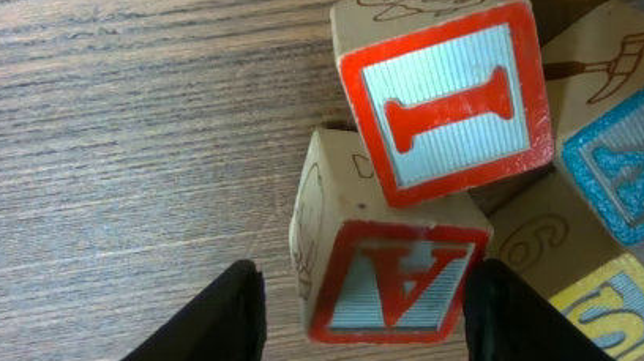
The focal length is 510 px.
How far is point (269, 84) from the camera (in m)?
0.108
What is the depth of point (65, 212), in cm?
11.7
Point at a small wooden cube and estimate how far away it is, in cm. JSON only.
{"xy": [436, 40], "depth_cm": 7.5}
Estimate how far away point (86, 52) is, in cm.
10.2
